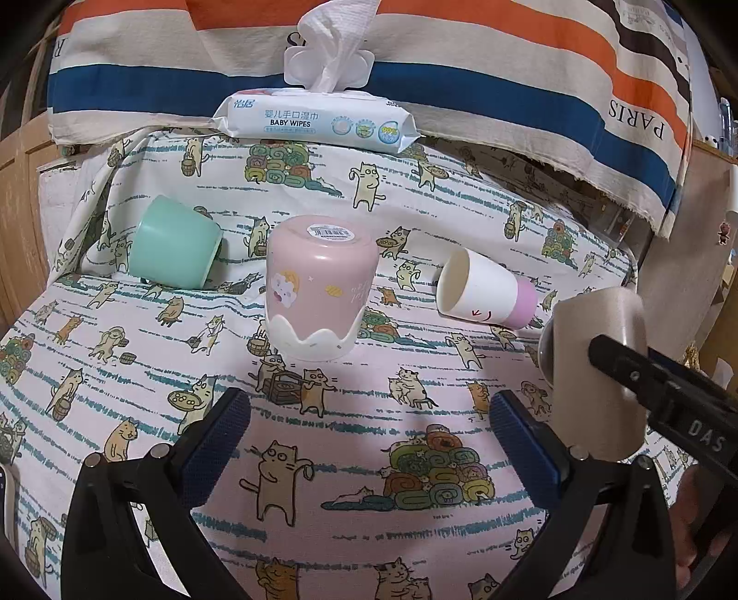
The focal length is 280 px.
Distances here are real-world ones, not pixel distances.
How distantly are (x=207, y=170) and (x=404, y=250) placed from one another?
0.827 ft

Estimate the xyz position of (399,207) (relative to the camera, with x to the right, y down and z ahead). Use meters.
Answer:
(0.034, -0.109, 0.292)

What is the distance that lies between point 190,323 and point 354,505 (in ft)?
0.64

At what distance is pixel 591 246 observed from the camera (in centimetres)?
35.6

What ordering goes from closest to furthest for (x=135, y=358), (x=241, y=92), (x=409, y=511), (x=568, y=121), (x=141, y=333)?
(x=409, y=511) < (x=135, y=358) < (x=141, y=333) < (x=241, y=92) < (x=568, y=121)

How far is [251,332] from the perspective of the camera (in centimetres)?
22.4

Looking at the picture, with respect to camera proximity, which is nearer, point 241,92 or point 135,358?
point 135,358

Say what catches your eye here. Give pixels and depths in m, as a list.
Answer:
- baby wipes pack (314,120): 0.231 m
- upside-down pink cup (321,293): 0.183 m
- mint cup (173,249): 0.226 m

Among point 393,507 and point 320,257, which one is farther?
point 320,257

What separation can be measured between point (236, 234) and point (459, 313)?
0.27 metres

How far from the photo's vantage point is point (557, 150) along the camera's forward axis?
25.9 centimetres

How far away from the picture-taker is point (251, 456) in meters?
0.14

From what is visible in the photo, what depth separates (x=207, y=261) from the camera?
0.820ft

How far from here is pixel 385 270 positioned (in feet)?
1.18

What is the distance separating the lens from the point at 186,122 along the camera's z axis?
0.23 metres

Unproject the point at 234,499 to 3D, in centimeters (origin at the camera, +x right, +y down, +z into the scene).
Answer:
(-7.0, 10.1, 11.2)

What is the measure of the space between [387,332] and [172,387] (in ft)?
0.63

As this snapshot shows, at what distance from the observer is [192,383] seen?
168 mm
